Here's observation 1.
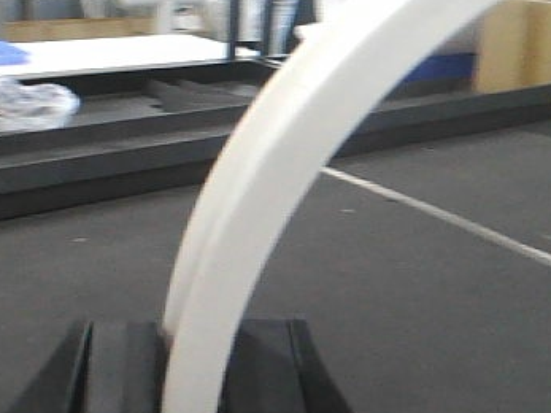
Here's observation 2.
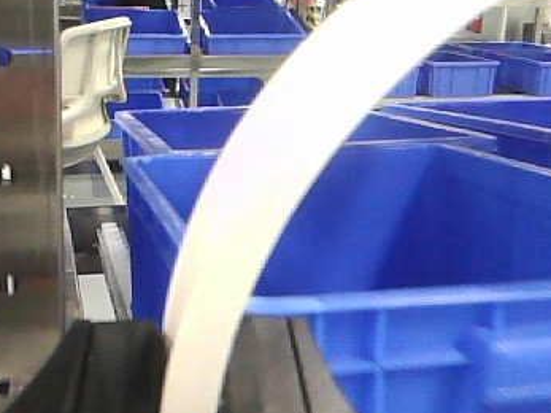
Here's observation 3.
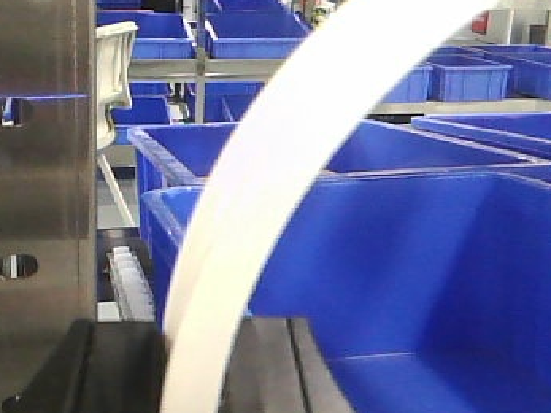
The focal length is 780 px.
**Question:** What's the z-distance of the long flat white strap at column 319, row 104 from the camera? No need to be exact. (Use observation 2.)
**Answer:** around 0.10m

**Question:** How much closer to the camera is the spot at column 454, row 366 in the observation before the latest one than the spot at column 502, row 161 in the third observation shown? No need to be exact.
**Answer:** 0.44m

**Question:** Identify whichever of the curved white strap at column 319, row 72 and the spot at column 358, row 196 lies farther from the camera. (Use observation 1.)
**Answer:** the spot at column 358, row 196

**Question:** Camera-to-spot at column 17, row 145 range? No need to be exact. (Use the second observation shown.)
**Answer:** around 0.29m

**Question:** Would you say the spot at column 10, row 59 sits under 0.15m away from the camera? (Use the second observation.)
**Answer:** no

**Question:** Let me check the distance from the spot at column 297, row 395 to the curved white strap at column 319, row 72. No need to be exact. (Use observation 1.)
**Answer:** around 0.04m

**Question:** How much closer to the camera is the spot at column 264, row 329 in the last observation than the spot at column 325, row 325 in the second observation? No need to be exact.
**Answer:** 0.25m

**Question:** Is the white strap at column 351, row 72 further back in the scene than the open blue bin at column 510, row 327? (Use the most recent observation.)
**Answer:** no

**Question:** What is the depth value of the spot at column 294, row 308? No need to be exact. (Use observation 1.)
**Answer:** around 0.88m

